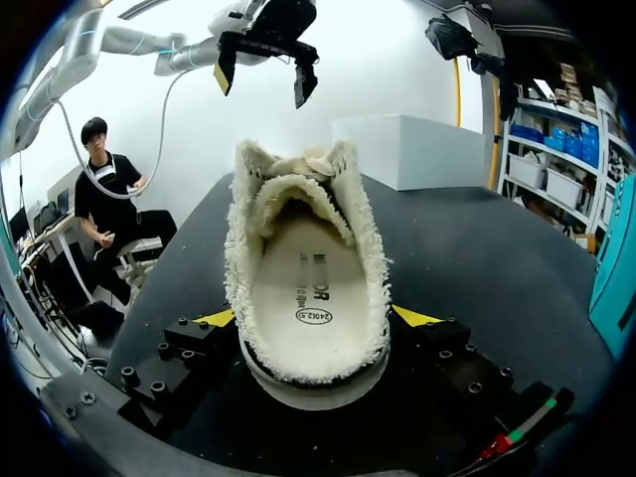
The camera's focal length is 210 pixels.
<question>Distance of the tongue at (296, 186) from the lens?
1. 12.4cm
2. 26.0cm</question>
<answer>1</answer>
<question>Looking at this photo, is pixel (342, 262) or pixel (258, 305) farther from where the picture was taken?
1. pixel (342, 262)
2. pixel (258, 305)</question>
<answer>1</answer>
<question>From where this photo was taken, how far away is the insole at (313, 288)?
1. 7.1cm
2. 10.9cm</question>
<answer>2</answer>
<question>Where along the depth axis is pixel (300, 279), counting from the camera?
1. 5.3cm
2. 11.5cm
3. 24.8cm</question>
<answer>2</answer>
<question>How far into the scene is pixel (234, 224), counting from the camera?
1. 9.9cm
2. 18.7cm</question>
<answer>1</answer>
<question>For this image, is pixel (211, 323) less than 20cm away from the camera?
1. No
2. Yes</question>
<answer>2</answer>
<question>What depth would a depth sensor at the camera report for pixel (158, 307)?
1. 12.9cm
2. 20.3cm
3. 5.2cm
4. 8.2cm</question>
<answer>1</answer>
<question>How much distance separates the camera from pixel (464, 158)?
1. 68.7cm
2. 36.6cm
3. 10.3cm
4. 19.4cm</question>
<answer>2</answer>
